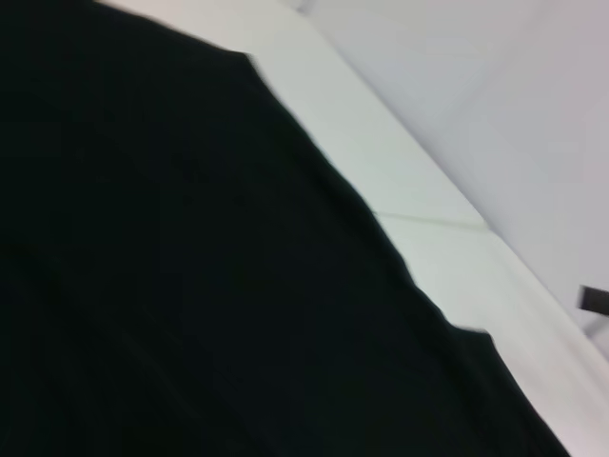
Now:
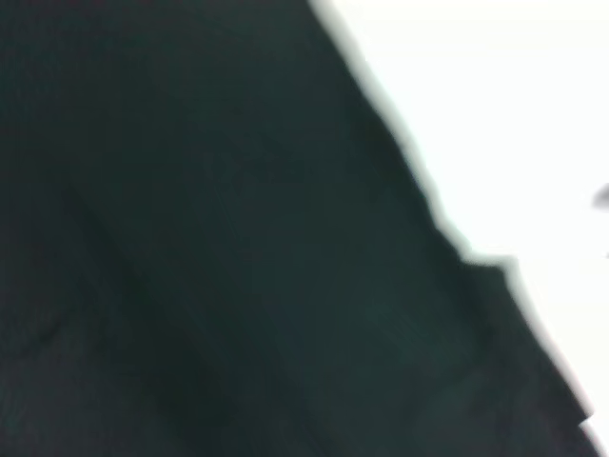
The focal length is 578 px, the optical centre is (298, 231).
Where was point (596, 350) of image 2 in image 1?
[583, 424]
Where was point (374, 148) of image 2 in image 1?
[351, 208]
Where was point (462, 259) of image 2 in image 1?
[443, 323]
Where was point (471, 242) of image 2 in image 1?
[451, 307]
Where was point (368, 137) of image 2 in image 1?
[345, 197]
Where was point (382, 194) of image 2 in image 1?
[359, 253]
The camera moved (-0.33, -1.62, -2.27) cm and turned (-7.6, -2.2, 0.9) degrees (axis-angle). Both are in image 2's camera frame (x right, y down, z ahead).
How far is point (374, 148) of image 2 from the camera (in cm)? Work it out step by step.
Same point in image 1: (351, 208)
Lens distortion: small
With the camera's turn undone = (351, 208) rotated by (7.6, 2.2, -0.9) degrees = (373, 129)
Shift in y = 129 - 148 = -19 px
Pixels from centre = 129 - 231 = -102 px
Depth = (focal length × move down - pixels from centre × move ahead) / shift = (578 × (-1.62) - (-102) × (-2.27)) / (-19) = (-936.36 - 231.54) / (-19) = -1167.9 / (-19) = 61.5 cm
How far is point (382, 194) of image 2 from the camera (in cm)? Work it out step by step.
Same point in image 1: (359, 253)
Lens distortion: small
With the camera's turn undone = (359, 253) rotated by (7.6, 2.2, -0.9) degrees = (382, 175)
Shift in y = 175 - 194 = -19 px
Pixels from centre = 175 - 231 = -56 px
Depth = (focal length × move down - pixels from centre × move ahead) / shift = (578 × (-1.62) - (-56) × (-2.27)) / (-19) = (-936.36 - 127.12) / (-19) = -1063.48 / (-19) = 56.0 cm
